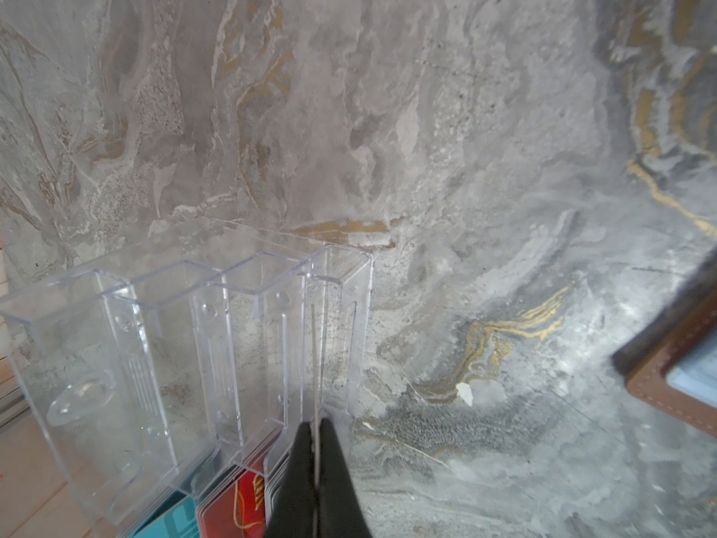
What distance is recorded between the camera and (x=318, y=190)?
0.458 feet

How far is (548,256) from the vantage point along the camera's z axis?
0.412 ft

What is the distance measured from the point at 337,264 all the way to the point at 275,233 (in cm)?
3.6

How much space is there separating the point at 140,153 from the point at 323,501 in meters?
0.19

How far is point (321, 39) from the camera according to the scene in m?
0.12

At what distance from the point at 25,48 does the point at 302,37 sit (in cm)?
18.8

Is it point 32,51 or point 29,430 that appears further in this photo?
point 29,430

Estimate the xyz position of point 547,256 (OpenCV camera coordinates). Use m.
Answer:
(0.069, -0.004, 0.126)

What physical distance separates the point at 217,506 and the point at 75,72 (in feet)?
0.78

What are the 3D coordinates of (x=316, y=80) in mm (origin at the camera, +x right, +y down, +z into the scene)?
(-18, -72, 122)

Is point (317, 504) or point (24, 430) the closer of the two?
point (317, 504)

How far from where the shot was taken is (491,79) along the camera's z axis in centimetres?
10.9

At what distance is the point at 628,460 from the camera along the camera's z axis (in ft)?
0.49

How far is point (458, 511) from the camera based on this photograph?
0.626 ft

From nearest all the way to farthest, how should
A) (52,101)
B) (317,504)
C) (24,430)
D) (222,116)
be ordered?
(317,504)
(222,116)
(52,101)
(24,430)

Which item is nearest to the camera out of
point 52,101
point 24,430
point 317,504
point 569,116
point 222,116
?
point 317,504

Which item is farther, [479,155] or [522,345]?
[522,345]

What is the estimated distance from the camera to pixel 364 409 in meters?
0.18

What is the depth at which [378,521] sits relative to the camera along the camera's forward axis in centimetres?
21.9

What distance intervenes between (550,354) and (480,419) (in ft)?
0.15

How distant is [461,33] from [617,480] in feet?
0.60

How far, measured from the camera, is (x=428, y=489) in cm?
19.2

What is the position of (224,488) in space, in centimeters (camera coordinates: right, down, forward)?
(-6.9, 10.5, 14.8)
